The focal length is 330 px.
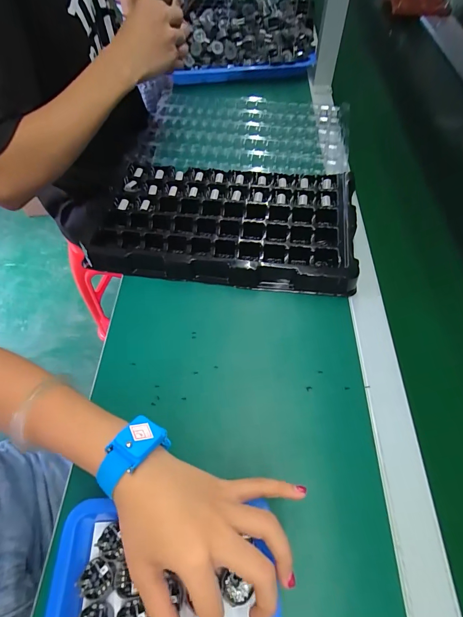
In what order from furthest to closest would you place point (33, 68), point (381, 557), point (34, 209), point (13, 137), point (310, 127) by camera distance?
point (34, 209) → point (310, 127) → point (33, 68) → point (13, 137) → point (381, 557)

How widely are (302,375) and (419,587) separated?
195 mm

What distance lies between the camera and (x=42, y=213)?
4.767ft

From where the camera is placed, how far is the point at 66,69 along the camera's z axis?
45.9 cm

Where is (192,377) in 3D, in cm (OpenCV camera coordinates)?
(-4.3, 7.7, 37.2)

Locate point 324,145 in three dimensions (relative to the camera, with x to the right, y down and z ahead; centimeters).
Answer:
(15.6, -27.3, 55.9)

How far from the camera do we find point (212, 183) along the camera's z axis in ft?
1.674

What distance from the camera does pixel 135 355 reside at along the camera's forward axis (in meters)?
0.387

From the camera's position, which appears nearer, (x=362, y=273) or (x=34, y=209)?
(x=362, y=273)

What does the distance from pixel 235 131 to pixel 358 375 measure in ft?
1.548

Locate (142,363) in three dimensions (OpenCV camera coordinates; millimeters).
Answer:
(-102, 64, 383)

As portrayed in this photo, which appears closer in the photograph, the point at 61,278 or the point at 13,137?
the point at 13,137

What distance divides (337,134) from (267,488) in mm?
569

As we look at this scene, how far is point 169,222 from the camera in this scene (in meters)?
0.477

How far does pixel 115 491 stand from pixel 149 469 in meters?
0.027

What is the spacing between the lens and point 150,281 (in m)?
0.451

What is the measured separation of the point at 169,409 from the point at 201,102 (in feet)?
1.944

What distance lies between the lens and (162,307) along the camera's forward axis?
16.81 inches

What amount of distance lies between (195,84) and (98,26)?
0.806 ft

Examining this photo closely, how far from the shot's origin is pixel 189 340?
39.6 cm

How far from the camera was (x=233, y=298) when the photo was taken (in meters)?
0.428

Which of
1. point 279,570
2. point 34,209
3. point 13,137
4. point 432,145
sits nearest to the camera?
point 279,570

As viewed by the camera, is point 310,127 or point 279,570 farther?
point 310,127
